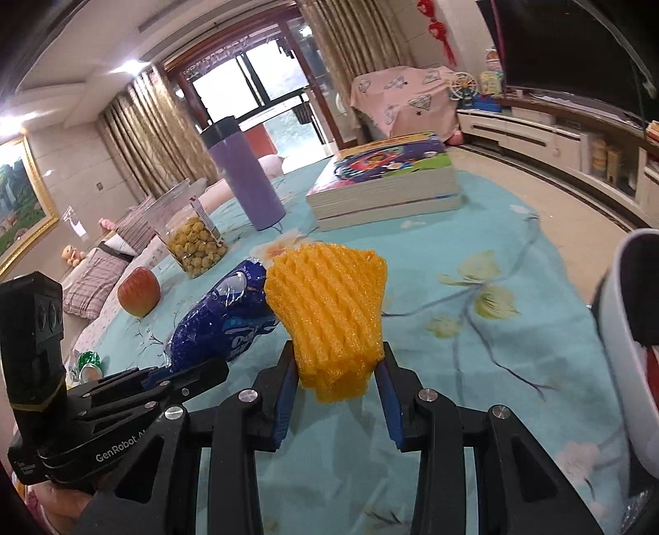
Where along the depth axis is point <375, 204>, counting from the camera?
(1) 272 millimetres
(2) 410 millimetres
(1)
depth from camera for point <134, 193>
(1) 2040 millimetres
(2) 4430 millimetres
(1)
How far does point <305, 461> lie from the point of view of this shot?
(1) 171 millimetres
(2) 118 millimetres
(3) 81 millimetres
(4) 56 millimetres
(2)
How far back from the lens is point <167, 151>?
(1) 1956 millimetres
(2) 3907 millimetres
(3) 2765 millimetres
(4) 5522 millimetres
(1)
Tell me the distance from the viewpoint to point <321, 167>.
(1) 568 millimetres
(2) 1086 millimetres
(1)
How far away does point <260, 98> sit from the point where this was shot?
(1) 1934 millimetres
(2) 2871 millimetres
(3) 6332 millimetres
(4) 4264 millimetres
(2)
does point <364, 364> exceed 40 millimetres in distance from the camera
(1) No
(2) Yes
(2)
